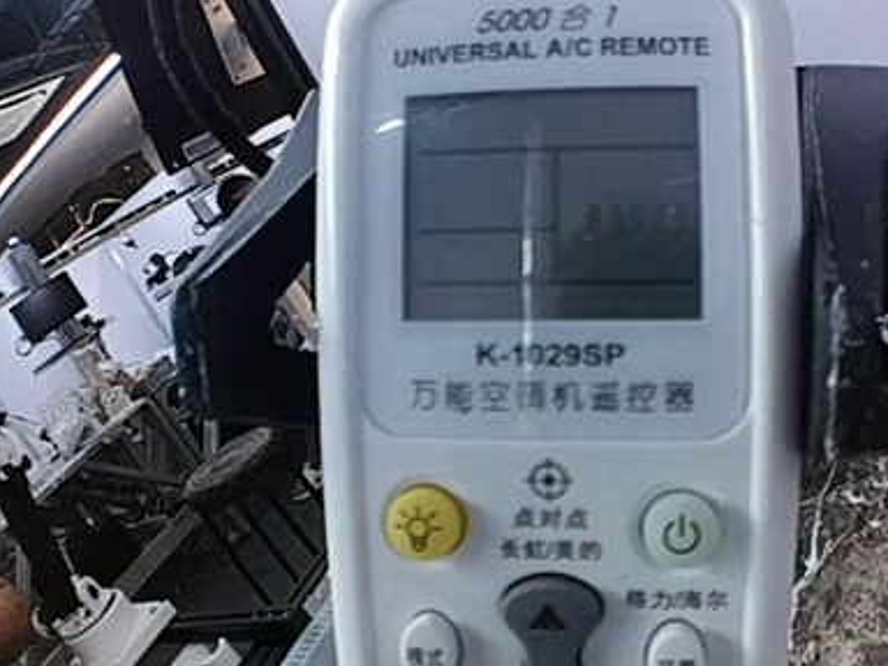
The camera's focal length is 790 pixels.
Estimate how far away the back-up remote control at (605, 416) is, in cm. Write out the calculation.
Physical size ≈ 4.7 cm
Edge pixels: (322, 416), (796, 416)
Apparent size = 796 - 322 = 474 px
Depth = focal length * physical size / apparent size = 790 * 4.7 / 474 = 7.8 cm
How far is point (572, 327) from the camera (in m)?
0.075
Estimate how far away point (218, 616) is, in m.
0.856
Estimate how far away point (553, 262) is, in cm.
7.5
